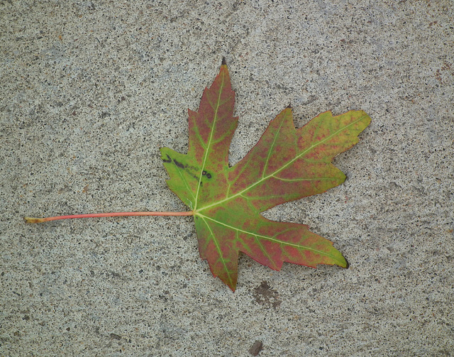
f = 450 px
How long is the leaf stem physically? A rough figure will do.
Approximately 7cm
